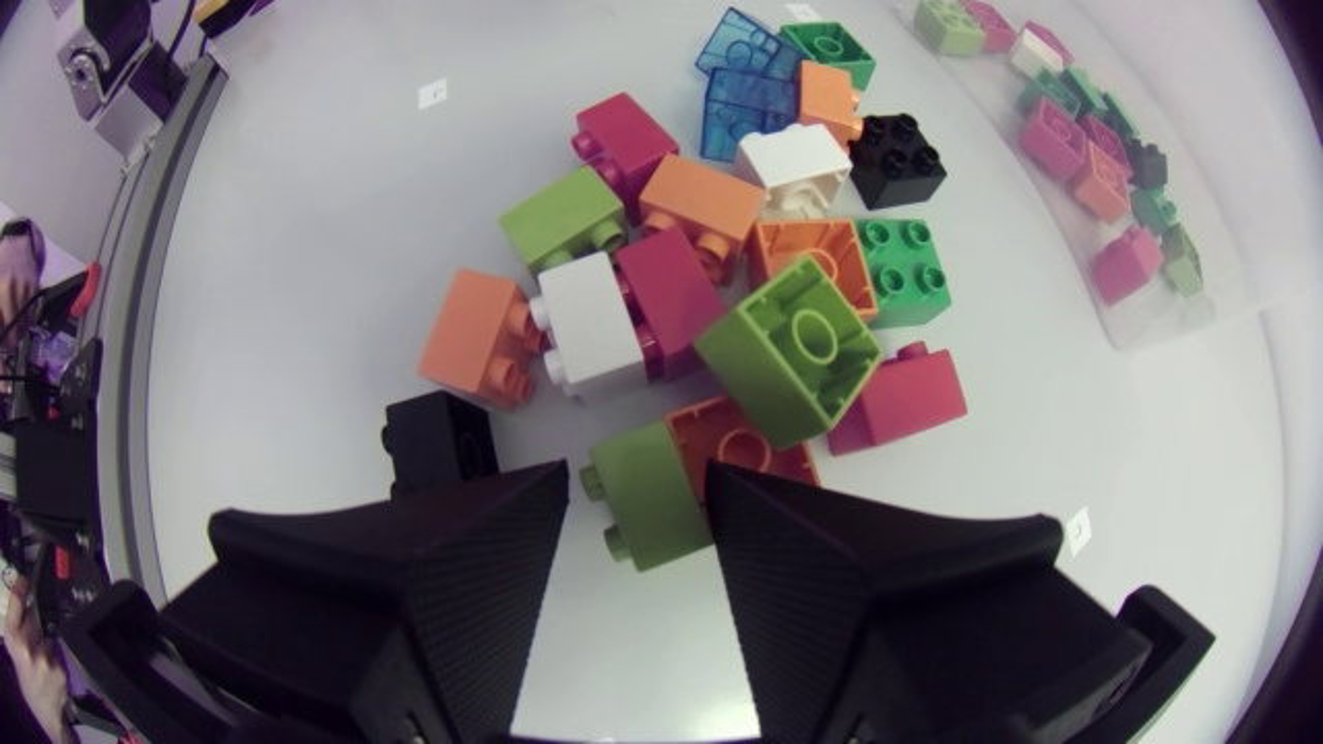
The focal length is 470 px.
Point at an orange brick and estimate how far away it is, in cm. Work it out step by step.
Position in the image: (484, 342)
Endpoints: (469, 392), (511, 282)
Span in the image = sqrt((511 - 469)**2 + (392 - 282)**2) = 118 px
Actual span ~ 3.1 cm
Depth = focal length * actual span / span in the image = 470 * 3.1 / 118 = 12.3 cm
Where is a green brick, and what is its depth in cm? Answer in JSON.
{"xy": [792, 352], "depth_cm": 9.7}
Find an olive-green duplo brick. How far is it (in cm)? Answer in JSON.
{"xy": [635, 476], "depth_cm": 10.5}
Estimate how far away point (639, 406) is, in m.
0.140
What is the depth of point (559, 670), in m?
0.117
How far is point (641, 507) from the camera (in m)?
0.104
